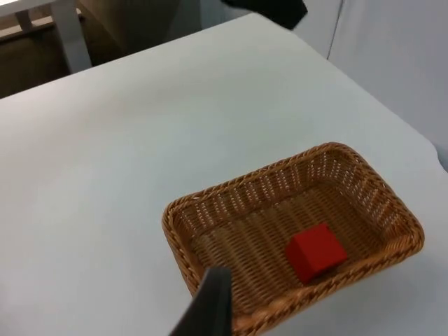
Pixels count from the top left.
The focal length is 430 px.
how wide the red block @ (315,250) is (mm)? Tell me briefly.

A grasp on the red block @ (315,250) requires a jaw opening of about 65 millimetres.

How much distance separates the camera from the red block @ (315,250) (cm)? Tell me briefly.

In this image, the depth of the red block @ (315,250) is roughly 50.9 centimetres.

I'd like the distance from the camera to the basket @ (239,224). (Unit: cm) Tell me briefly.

Along the camera's viewing axis, the basket @ (239,224) is 58.9 centimetres out.

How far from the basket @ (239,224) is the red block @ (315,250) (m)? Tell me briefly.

The direct distance between the red block @ (315,250) and the basket @ (239,224) works out to 0.121 metres.

